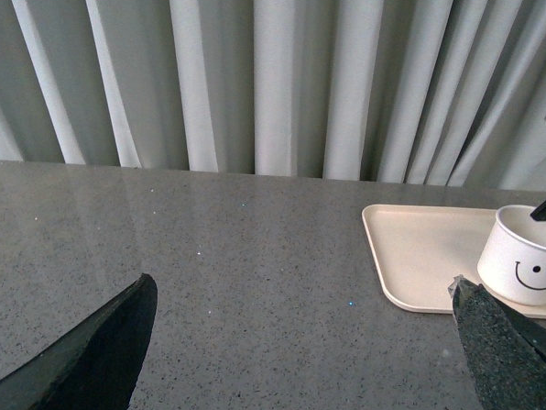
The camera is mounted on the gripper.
From where the picture was taken, the spot at <229, 404> is about 12.2 inches away.
Relative to the camera, the mug @ <523, 265> sits at a depth of 15.0 inches.
The camera sees the spot at <356, 148> at a depth of 25.9 inches.
